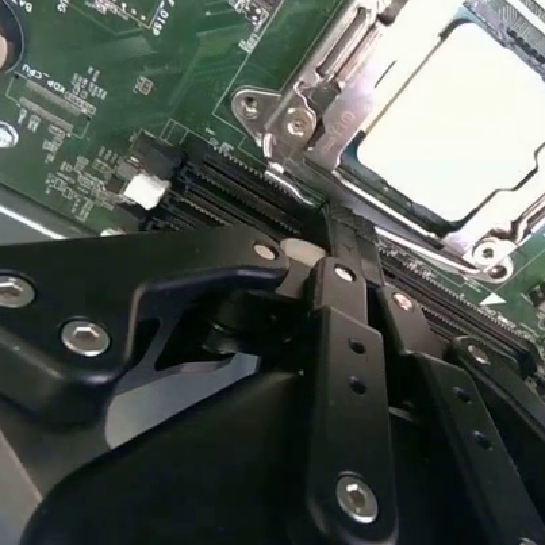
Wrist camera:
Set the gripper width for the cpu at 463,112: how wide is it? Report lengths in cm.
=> 4.4 cm
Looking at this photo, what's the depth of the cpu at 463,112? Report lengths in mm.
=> 136 mm
